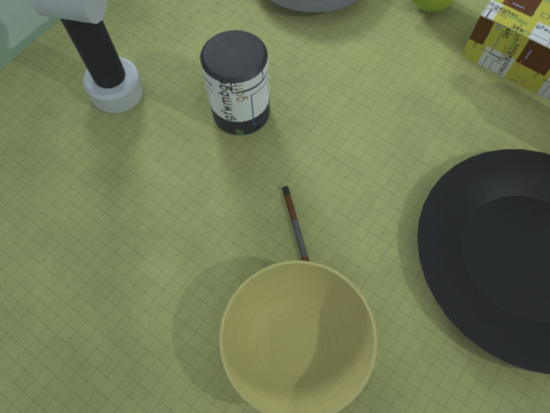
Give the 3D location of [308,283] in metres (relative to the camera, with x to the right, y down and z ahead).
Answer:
(0.036, 0.080, 0.509)

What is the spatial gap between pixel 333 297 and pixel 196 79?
0.346m

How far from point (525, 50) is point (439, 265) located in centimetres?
29.8

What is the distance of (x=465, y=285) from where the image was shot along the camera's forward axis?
0.524 metres

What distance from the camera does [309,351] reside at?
502mm

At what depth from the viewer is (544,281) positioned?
20.81 inches

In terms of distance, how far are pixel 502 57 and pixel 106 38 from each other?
49.0cm

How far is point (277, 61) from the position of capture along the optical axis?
2.184 feet

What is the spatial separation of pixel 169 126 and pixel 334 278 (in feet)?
0.961

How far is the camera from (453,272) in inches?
20.81

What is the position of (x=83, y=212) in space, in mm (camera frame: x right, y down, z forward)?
(-224, 7, 576)

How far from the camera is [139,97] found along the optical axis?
2.081ft

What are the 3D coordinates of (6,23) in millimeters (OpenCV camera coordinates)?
(-398, -272, 732)

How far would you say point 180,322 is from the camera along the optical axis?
1.708 feet

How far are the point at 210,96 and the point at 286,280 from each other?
0.753ft

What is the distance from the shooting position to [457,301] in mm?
510

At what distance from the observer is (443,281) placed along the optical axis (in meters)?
0.519
